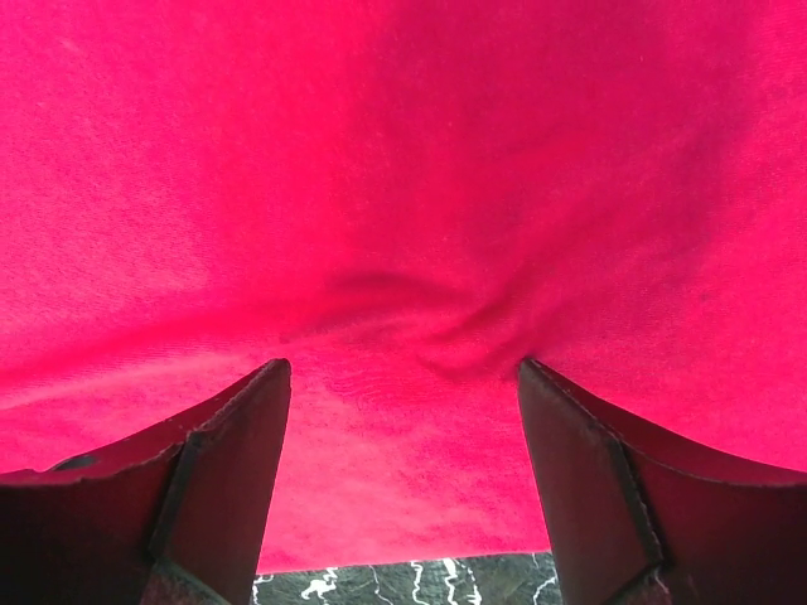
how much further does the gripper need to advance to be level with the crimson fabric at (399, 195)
approx. 2.4cm
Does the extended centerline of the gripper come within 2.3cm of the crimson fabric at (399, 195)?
no
